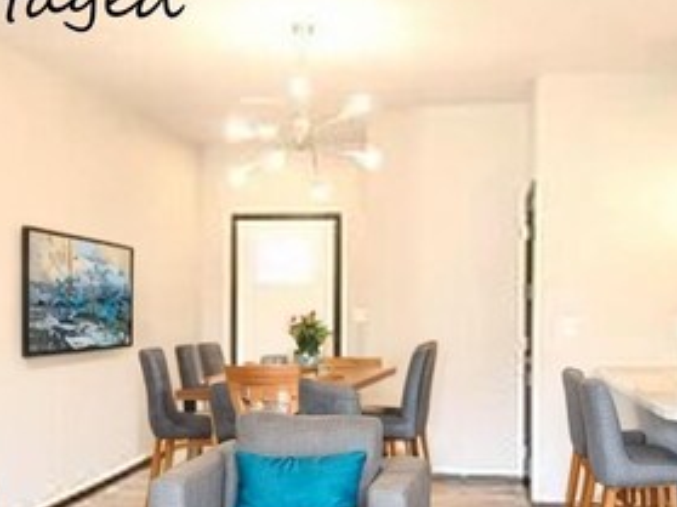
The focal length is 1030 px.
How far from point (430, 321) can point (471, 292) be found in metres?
0.37

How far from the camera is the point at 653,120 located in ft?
20.9

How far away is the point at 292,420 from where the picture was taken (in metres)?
4.06

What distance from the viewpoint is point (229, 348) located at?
908cm

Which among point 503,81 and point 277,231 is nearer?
point 503,81

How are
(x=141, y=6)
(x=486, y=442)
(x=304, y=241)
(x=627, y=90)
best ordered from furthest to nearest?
1. (x=304, y=241)
2. (x=486, y=442)
3. (x=627, y=90)
4. (x=141, y=6)

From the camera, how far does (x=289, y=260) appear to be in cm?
897

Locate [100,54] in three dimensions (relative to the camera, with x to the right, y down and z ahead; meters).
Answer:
(-1.34, -1.11, 5.91)

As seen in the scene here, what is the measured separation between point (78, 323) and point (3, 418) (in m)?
1.07

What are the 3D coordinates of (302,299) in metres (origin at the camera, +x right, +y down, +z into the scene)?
(-0.31, 0.40, 8.87)

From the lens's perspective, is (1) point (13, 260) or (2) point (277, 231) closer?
(1) point (13, 260)

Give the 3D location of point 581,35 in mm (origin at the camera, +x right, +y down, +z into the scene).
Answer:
(1264, -1128, 5487)

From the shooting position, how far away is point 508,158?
756 centimetres

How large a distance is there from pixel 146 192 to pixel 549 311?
3.21 metres

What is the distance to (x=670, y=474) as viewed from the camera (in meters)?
4.18

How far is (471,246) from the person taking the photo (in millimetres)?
7656

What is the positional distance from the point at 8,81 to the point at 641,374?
3.74 meters

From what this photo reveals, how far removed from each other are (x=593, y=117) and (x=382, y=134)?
6.09 ft

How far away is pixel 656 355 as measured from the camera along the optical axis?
636cm

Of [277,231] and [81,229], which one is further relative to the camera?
[277,231]

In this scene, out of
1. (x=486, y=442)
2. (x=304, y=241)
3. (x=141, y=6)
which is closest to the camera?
(x=141, y=6)

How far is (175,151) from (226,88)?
186 centimetres

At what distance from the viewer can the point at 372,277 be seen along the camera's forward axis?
7859 millimetres
